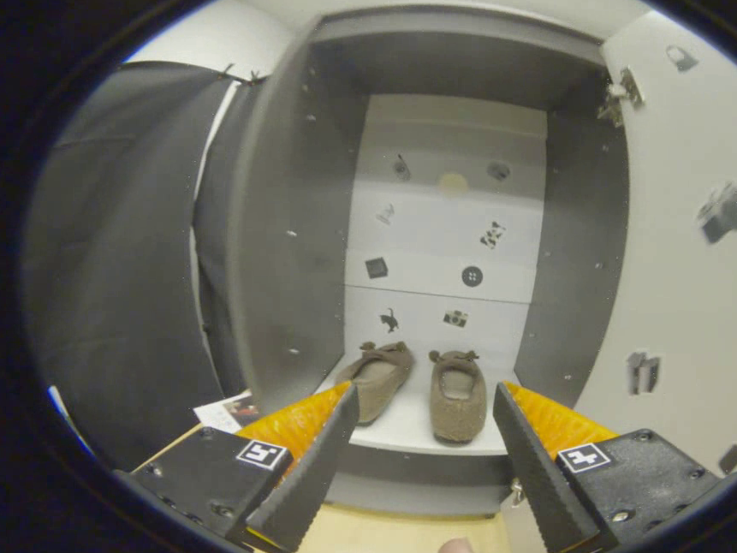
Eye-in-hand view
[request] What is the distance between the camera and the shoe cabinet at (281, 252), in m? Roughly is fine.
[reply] roughly 0.30 m
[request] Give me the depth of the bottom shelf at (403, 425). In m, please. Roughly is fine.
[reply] roughly 0.34 m
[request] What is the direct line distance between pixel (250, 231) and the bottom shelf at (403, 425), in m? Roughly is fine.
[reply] roughly 0.34 m
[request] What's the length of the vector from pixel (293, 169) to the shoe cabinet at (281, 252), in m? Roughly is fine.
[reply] roughly 0.11 m
